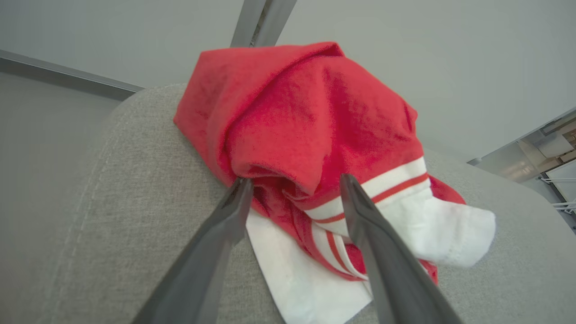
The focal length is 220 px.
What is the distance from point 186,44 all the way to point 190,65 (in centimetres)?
3.8

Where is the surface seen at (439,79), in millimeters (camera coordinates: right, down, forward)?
(293, -192, 424)

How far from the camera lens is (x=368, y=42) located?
36.4 cm

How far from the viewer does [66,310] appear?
0.07m

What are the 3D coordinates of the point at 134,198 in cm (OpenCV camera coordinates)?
(-7.5, 1.0, 10.7)

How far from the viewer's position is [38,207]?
0.28m

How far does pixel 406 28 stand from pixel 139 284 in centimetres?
45.6

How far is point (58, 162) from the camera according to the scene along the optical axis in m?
0.32

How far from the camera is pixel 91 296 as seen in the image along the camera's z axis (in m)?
0.08

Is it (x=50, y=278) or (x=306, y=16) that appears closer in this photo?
(x=50, y=278)

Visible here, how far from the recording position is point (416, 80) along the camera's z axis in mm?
423

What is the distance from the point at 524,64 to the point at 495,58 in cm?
8.3

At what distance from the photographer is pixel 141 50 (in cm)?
37.9

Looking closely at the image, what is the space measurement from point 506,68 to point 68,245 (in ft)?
2.14

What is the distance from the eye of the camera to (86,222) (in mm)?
92

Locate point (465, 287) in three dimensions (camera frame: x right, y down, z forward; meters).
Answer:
(0.141, 0.087, 0.171)

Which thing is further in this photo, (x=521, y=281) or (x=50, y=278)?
(x=521, y=281)

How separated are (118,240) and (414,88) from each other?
0.52m

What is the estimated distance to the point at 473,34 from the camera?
1.154ft

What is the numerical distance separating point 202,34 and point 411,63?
0.37 metres

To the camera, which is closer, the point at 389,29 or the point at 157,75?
the point at 389,29

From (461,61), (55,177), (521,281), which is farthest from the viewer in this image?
(461,61)

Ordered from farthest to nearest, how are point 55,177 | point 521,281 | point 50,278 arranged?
point 55,177 → point 521,281 → point 50,278
